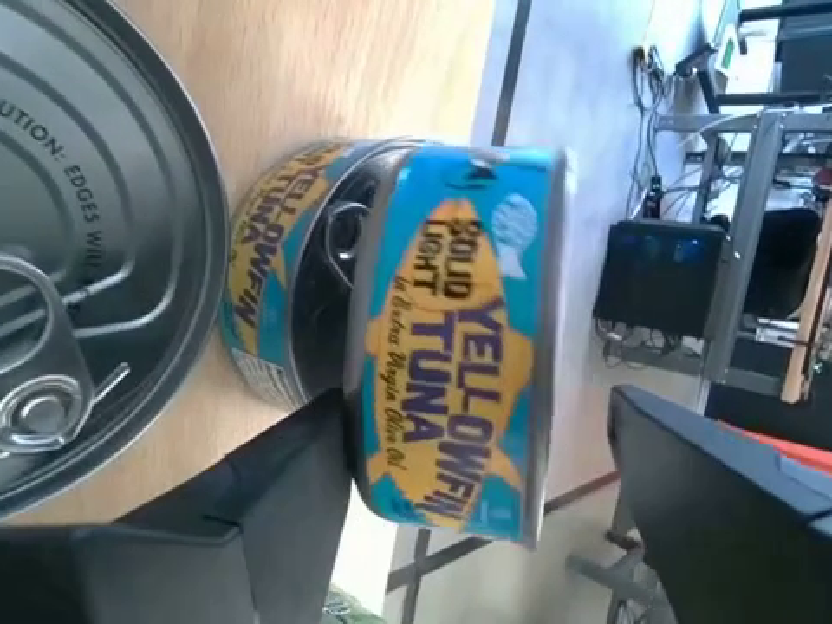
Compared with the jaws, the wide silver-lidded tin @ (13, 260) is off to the left.
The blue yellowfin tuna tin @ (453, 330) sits 2.6 centimeters from the gripper's fingertips.
